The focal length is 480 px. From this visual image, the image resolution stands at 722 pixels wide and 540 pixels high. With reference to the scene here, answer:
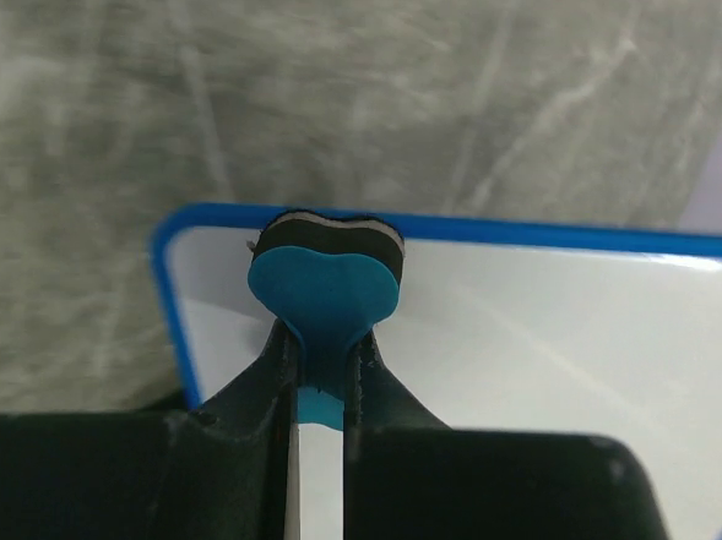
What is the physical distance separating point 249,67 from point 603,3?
216mm

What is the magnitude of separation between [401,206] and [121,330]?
0.14 meters

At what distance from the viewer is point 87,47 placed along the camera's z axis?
0.13 m

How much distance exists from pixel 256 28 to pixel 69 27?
5.5 cm

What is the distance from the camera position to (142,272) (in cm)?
16.7

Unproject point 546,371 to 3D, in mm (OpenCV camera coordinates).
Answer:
(59, 32, 153)

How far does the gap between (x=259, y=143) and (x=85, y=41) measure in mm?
61

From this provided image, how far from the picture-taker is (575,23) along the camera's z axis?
0.26 meters

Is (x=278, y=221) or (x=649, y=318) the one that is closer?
(x=278, y=221)

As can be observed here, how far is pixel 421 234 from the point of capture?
0.431 feet

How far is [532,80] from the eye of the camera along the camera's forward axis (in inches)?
10.06

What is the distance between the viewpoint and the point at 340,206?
0.689ft

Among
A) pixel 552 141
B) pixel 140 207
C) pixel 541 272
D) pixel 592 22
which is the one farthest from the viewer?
pixel 552 141

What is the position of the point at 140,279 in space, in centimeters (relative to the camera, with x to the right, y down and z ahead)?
(-7.8, 0.3, 16.8)

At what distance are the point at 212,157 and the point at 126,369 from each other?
0.285 feet

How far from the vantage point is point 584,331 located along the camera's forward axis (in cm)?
14.1

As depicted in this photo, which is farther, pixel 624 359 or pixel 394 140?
pixel 394 140

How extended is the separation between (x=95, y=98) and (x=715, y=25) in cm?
43.4

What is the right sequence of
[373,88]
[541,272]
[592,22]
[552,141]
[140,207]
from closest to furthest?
[541,272]
[140,207]
[373,88]
[592,22]
[552,141]

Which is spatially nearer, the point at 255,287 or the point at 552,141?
the point at 255,287

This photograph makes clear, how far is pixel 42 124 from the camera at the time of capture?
12.9 cm

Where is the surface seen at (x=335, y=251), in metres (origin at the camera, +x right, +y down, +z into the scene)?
(-0.006, -0.004, 0.106)

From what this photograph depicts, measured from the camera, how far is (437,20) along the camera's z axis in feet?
0.65
